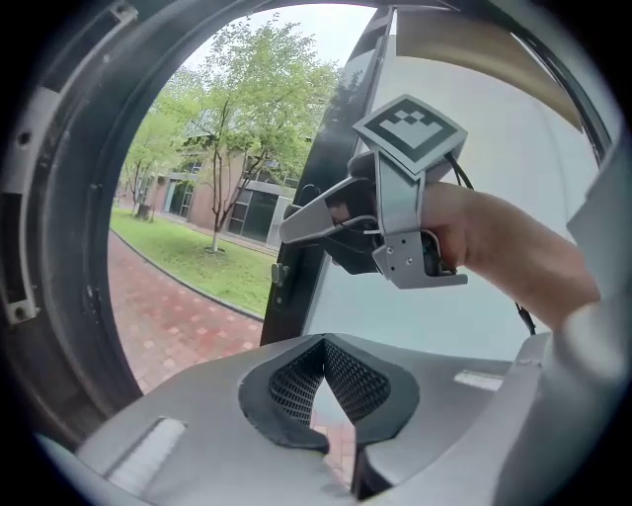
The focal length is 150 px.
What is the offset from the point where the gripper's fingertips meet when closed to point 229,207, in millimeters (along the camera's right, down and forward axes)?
(-2462, -1335, 3553)

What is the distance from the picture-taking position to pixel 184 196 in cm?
498.6

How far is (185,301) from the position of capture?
141.0 centimetres

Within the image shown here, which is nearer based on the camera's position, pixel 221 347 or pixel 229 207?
pixel 221 347

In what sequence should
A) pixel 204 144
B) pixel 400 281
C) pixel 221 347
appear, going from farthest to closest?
1. pixel 204 144
2. pixel 221 347
3. pixel 400 281

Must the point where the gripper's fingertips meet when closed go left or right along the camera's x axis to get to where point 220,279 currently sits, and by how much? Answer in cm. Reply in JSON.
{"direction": "left", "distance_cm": 168.4}

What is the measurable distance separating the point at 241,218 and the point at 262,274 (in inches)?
190.48

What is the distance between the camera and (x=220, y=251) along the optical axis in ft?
12.354

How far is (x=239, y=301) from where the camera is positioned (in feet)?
6.089

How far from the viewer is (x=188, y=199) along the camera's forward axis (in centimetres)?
505.9

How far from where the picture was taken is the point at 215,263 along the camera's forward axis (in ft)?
9.361

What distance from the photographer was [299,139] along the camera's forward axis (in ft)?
8.409

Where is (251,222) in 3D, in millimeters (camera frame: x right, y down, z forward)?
(-3228, -1469, 6731)

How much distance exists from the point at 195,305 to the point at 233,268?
5.245 ft

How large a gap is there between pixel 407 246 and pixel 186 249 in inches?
170.09

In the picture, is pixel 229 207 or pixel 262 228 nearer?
pixel 229 207

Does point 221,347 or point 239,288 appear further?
point 239,288

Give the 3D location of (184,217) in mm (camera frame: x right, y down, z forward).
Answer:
(-5977, -1580, 5212)

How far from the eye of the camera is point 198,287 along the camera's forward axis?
1.795m

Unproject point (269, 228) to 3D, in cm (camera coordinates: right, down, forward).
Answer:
(-235.7, -117.5, 686.2)

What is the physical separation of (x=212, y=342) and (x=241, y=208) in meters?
6.898

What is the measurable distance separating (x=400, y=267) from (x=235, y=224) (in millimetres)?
7973

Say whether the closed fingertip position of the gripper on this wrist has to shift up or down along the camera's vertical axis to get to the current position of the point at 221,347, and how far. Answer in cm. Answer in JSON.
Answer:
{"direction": "down", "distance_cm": 78.9}

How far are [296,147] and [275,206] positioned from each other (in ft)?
14.055

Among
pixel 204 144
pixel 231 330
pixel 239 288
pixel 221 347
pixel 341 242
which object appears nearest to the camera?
pixel 341 242

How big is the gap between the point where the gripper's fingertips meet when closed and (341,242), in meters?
0.077

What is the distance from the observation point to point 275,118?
225.4 centimetres
